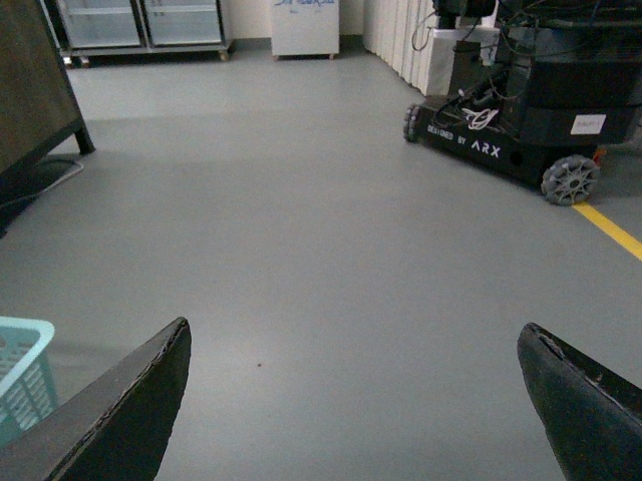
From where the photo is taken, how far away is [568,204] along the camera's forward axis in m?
1.222

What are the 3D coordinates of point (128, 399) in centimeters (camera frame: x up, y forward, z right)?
(-2.8, 7.2, -3.5)

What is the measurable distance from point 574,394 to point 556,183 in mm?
1270

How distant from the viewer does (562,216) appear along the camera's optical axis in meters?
1.187

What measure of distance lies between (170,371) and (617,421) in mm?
87

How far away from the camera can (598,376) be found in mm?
77

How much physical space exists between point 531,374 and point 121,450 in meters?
0.089

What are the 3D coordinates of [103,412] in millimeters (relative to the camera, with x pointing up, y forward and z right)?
(-29, 68, -37)

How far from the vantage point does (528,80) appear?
3.412 feet

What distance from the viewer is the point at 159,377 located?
8.2cm

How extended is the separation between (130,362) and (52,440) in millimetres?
19

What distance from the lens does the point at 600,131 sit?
1062 mm

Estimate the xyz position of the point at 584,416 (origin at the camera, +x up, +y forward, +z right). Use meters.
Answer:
(-0.034, 0.078, 0.052)

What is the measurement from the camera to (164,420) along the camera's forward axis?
0.086m

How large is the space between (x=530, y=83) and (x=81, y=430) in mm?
1222

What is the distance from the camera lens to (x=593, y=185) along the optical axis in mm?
1164

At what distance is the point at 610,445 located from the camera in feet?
0.237
